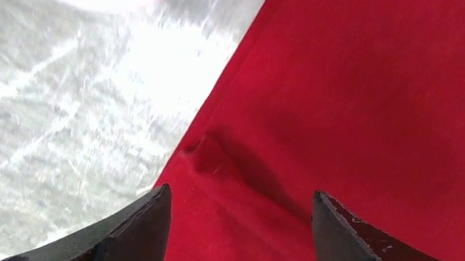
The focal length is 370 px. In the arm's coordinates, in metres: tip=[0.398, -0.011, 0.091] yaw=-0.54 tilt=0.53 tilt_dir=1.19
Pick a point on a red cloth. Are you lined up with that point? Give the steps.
Red cloth: at (387, 84)
Where the gripper would land: (259, 137)
Error right in the picture ≈ 0.070 m
Error up in the picture ≈ 0.035 m
Picture right, in the arm's axes = (cos(yaw), sin(yaw)) = (cos(-0.54), sin(-0.54)) = (0.858, -0.514)
Picture up, in the arm's axes = (-sin(yaw), cos(yaw)) = (0.514, 0.858)
Move = error right × picture right + error up × picture up = 0.070 × (0.858, -0.514) + 0.035 × (0.514, 0.858) = (0.078, -0.006) m
New position = tip + move = (0.398, -0.011) + (0.078, -0.006) = (0.476, -0.017) m
Length of the move = √(0.078² + (-0.006)²) = 0.078 m
Lined up (within 0.02 m)? 0.078 ≥ 0.02, so no
